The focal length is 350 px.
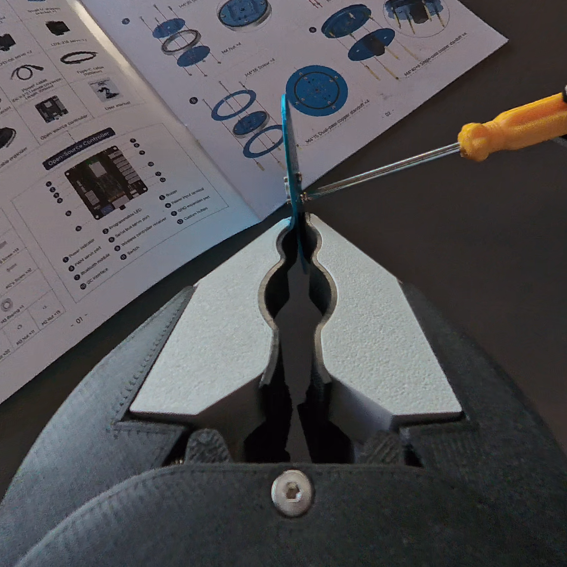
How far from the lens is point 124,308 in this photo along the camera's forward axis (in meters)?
0.186

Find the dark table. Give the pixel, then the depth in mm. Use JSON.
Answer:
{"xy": [561, 330], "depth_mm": 178}

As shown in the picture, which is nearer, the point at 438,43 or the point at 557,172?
the point at 557,172

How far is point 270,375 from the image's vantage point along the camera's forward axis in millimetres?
74

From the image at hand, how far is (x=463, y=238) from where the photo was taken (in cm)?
18.9

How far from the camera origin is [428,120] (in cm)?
20.5

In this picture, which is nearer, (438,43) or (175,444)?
(175,444)

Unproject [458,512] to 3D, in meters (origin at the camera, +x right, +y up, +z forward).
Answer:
(0.024, -0.031, 0.050)

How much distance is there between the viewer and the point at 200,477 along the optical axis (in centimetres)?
5.6

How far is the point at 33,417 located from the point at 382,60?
0.926 ft

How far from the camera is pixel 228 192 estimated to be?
198 millimetres

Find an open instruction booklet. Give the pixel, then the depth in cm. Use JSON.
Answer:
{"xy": [114, 106], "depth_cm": 20.1}

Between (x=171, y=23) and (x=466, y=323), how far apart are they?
265 mm

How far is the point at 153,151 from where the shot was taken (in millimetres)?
196

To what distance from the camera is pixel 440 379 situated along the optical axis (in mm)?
70

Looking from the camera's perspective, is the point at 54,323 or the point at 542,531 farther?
the point at 54,323

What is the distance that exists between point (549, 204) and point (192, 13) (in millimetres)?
261

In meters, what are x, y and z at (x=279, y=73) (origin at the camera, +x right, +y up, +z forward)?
(-0.002, 0.137, 0.214)

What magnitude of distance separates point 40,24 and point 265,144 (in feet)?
0.525
